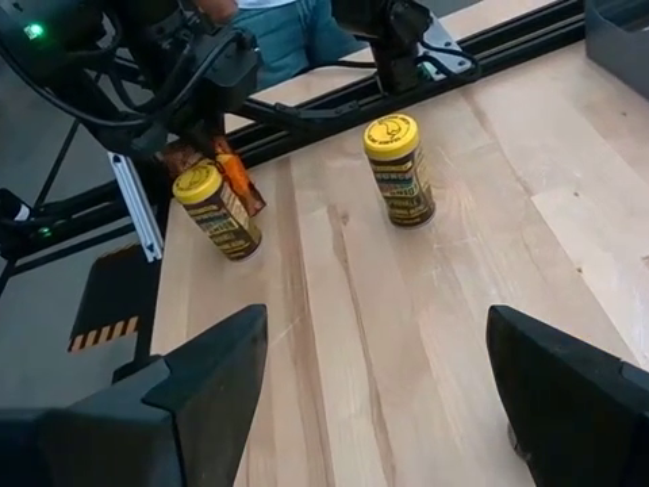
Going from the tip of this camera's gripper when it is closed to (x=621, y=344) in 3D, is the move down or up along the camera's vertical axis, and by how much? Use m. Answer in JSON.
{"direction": "down", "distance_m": 0.055}

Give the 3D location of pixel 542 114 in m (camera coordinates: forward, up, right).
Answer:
(0.477, 0.144, 0.243)

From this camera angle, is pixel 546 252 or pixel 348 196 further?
pixel 348 196

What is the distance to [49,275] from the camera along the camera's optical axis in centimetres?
216.7

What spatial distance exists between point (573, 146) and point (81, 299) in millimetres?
2036

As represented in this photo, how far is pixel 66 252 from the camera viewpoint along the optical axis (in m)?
2.245

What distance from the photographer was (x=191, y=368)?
0.071 meters

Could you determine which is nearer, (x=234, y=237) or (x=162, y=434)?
(x=162, y=434)

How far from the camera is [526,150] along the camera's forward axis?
0.453m

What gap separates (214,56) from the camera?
1.224 ft

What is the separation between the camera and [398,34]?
0.486 m

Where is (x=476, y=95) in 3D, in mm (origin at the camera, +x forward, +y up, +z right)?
(536, 184, 189)

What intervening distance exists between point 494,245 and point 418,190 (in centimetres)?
8.6

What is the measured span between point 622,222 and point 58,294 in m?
2.258

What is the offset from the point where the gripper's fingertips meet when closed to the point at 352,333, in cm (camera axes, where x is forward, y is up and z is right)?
(28.7, -6.3, 1.2)

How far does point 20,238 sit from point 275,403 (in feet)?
1.667

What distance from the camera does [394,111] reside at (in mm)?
577

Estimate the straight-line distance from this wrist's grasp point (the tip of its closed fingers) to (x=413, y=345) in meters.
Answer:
0.275

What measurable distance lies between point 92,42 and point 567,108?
465 millimetres

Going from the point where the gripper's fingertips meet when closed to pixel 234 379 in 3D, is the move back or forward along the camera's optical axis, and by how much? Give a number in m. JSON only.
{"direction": "back", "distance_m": 0.028}

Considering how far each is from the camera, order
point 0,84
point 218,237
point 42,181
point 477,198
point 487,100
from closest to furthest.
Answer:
1. point 477,198
2. point 218,237
3. point 487,100
4. point 42,181
5. point 0,84

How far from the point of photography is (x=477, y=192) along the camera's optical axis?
44.3cm

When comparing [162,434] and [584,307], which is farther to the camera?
[584,307]

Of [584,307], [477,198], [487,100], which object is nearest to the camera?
[584,307]

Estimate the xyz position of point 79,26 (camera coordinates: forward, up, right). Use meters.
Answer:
(0.323, 0.160, -0.180)

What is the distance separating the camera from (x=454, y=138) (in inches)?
19.81

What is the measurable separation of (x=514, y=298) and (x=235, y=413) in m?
0.329
